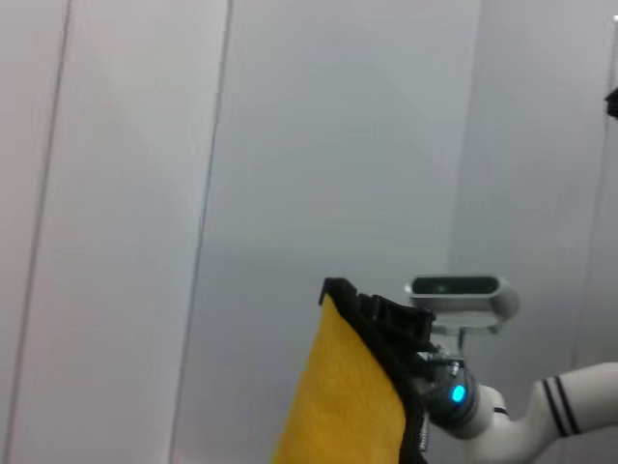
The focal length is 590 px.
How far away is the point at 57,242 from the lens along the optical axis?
605mm

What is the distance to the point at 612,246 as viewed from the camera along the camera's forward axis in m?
0.876

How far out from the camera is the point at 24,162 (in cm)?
54.9

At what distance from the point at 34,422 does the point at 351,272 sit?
1.513 feet

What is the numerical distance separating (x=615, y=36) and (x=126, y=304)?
0.804 metres

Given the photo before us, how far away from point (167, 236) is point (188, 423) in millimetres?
302

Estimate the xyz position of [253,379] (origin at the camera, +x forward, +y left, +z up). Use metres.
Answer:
(0.895, 0.074, -0.220)

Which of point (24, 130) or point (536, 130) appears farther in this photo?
point (536, 130)

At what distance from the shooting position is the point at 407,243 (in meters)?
0.867

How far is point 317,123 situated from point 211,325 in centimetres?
34.9

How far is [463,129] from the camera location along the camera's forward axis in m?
0.874

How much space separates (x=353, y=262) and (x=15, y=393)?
47.8 cm

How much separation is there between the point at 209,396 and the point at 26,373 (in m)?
0.362

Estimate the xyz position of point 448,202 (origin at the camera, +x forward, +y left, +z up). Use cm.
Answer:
(86.4, -21.4, 4.7)

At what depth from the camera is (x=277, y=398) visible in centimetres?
88.9

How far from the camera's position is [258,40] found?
36.16 inches

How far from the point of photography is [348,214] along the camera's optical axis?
0.881m

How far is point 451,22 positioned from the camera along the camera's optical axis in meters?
0.860

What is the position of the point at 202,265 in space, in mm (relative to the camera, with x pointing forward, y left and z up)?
(911, 155, -48)

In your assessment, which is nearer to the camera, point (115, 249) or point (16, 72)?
point (16, 72)

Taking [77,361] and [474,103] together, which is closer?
[77,361]
